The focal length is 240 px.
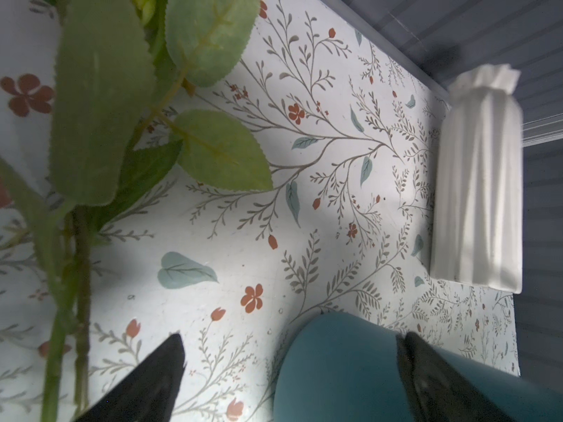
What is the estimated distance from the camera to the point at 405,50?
322 millimetres

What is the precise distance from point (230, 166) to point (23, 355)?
109 mm

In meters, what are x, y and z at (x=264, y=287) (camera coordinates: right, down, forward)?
(-0.011, 0.048, 0.160)

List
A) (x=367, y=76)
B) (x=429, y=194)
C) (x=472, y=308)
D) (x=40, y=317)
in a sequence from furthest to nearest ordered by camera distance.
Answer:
1. (x=472, y=308)
2. (x=429, y=194)
3. (x=367, y=76)
4. (x=40, y=317)

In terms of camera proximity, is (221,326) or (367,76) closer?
(221,326)

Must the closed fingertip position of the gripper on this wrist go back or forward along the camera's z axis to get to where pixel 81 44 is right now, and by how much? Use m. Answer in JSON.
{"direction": "back", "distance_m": 0.017}

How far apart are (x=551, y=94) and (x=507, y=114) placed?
283 millimetres

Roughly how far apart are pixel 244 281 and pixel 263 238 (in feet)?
0.094

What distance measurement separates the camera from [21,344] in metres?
0.099

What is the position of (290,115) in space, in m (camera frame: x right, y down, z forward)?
(0.007, -0.069, 0.184)

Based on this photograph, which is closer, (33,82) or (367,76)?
(33,82)

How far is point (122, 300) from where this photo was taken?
11.8 cm

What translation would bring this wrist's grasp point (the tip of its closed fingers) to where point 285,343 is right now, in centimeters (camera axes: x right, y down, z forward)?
(0.0, 3.6, 7.2)

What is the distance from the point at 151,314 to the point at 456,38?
433mm

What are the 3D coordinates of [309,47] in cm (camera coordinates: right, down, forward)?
(2.4, -13.0, 20.0)

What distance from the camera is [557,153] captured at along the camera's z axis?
1.561ft

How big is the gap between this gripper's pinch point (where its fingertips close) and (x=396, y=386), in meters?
0.055

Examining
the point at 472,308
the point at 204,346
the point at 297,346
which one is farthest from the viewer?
the point at 472,308

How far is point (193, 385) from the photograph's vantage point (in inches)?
5.20

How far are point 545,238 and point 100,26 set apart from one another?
29.60 inches

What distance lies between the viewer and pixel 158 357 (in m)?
0.079

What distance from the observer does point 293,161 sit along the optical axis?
18.2 cm

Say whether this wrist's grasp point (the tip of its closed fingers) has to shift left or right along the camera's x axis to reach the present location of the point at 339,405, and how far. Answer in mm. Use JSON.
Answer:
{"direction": "right", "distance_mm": 25}

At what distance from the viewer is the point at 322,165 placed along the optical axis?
198 millimetres

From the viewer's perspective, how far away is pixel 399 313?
0.800 feet

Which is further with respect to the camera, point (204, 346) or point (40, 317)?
point (204, 346)

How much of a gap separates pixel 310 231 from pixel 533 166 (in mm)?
640
